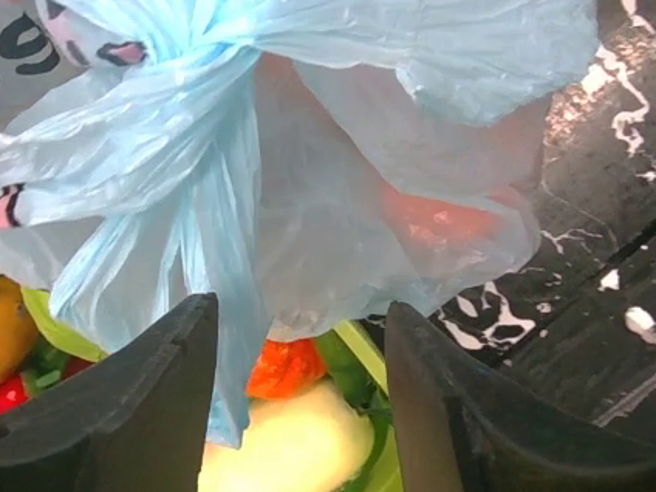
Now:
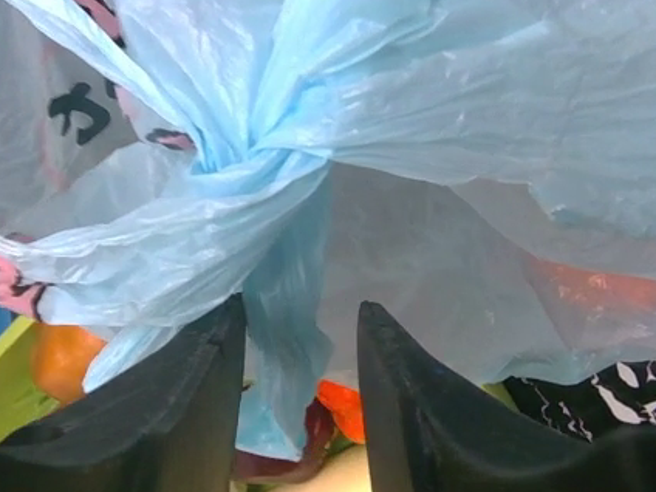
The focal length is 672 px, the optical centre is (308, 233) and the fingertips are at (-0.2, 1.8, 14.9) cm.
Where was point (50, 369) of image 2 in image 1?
out of view
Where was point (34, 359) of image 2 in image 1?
out of view
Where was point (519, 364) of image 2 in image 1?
[381, 298]
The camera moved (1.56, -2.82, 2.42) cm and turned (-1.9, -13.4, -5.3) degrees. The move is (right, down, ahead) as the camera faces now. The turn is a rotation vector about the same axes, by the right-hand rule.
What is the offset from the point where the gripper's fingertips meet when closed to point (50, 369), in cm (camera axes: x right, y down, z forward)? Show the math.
Same point in image 1: out of view, so can't triangulate
Depth ≈ 35.7 cm
Right of the camera = (x - centre x) × depth / focal length = (50 - 308) × 35.7 / 672 = -13.7 cm
Down from the camera = (y - centre y) × depth / focal length = (369 - 233) × 35.7 / 672 = 7.2 cm
Offset = (right, down, depth) - fingertips = (-13.7, 7.2, 35.7) - (-0.2, 1.8, 14.9) = (-13.5, 5.4, 20.8) cm
Between the fingers? no
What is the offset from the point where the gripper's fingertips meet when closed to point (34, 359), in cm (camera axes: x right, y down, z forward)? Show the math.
Same point in image 1: out of view, so can't triangulate
Depth ≈ 36.6 cm
Right of the camera = (x - centre x) × depth / focal length = (34 - 308) × 36.6 / 672 = -14.9 cm
Down from the camera = (y - centre y) × depth / focal length = (359 - 233) × 36.6 / 672 = 6.9 cm
Offset = (right, down, depth) - fingertips = (-14.9, 6.9, 36.6) - (-0.2, 1.8, 14.9) = (-14.7, 5.1, 21.7) cm
Between the fingers? no
